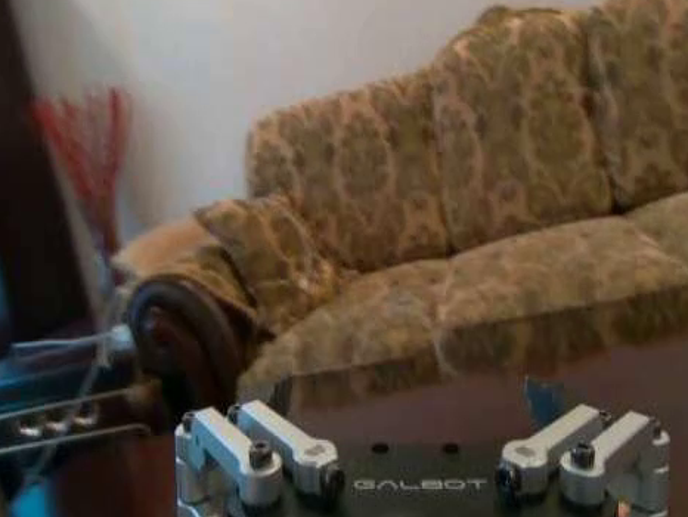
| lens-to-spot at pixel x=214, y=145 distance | 2.21m |
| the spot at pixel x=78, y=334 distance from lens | 1.99m |
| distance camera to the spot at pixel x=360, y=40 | 1.95m |
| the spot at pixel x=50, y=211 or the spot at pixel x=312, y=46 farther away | The spot at pixel x=50, y=211 |
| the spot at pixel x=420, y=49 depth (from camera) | 1.89m |
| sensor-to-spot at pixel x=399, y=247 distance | 1.65m |
